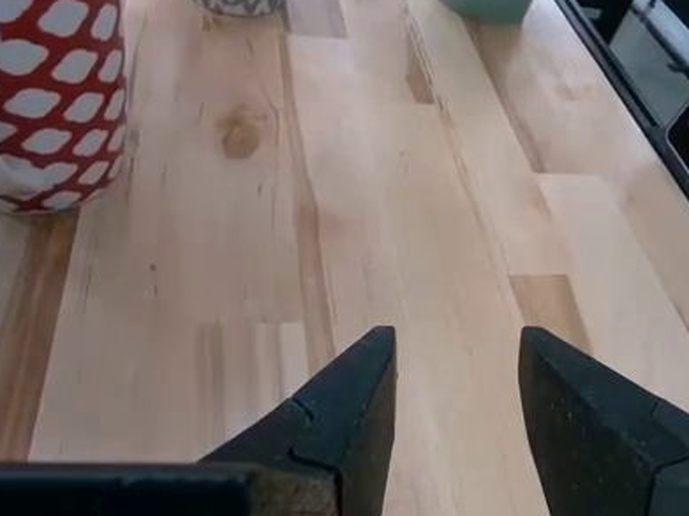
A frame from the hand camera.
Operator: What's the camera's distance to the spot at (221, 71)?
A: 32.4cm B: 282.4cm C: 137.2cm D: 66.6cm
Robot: A
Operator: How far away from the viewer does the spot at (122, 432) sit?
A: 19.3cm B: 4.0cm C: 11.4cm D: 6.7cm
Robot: A
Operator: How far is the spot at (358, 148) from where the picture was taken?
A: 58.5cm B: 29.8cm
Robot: B
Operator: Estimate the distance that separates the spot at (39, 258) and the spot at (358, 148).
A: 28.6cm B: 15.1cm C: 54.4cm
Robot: B
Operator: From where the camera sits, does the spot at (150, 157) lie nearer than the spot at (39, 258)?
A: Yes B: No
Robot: B
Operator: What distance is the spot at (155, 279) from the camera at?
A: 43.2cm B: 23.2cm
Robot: B
